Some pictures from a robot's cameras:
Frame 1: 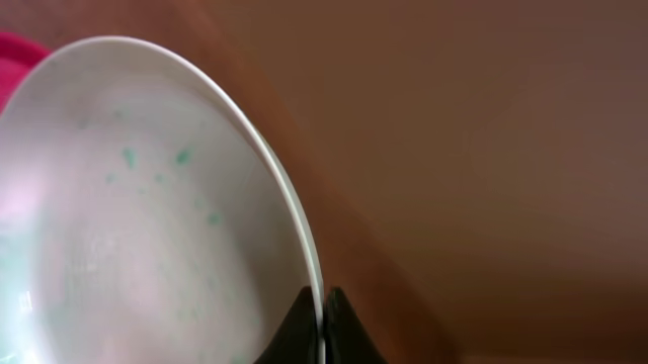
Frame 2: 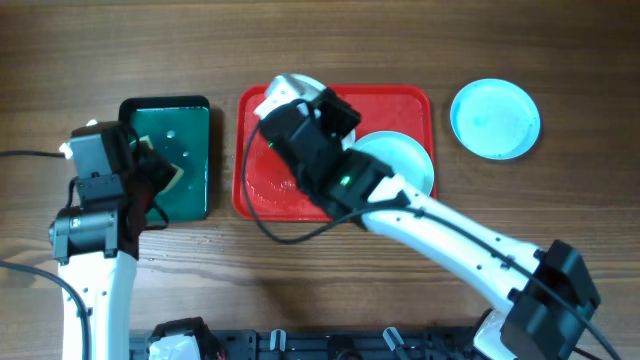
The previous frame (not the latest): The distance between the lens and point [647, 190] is 40.8 centimeters.
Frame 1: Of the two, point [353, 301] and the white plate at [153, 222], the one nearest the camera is the white plate at [153, 222].
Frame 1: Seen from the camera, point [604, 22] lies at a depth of 31.8 centimeters.
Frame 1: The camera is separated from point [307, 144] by 53.3 centimeters.
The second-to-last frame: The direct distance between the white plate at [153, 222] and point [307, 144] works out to 42.8 centimeters.
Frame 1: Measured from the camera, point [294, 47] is 43.6 centimeters away.
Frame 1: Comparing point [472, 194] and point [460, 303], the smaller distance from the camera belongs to point [472, 194].
